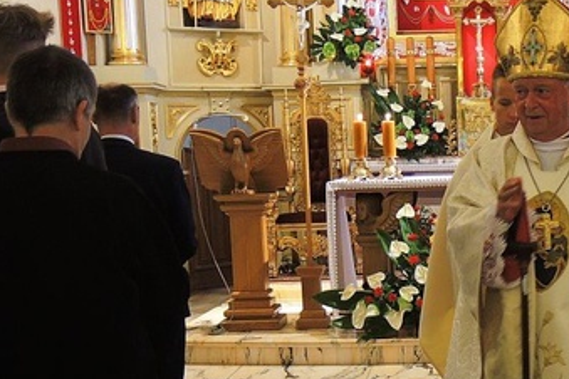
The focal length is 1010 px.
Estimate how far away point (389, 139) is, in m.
7.984
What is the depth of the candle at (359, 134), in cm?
780.5
